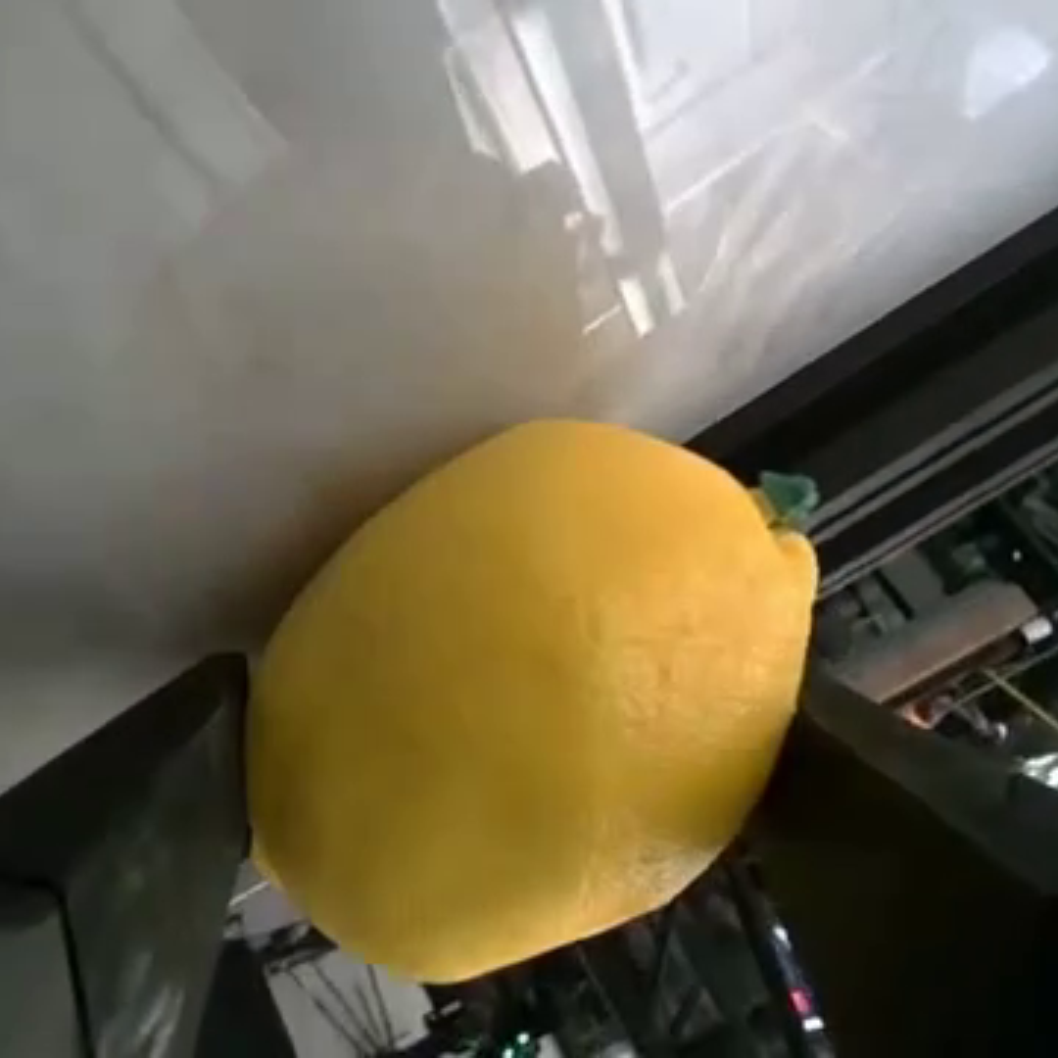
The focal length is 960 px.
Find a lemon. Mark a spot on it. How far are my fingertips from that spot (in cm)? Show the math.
Where the fingertips would meet: pixel (496, 697), depth ≈ 10.9 cm
Lemon: pixel (542, 692), depth ≈ 8.5 cm
Ahead = object depth - fingertip depth = 8.5 - 10.9 = -2.4 cm
Right of the fingertips ≈ 0.2 cm
Down from the fingertips ≈ -0.4 cm
Distance = √(ahead² + right² + down²) = √((-2.4)² + 0.2² + (-0.4)²) = 2.4 cm
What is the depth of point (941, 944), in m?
0.069
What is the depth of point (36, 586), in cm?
8.5
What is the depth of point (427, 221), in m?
0.070
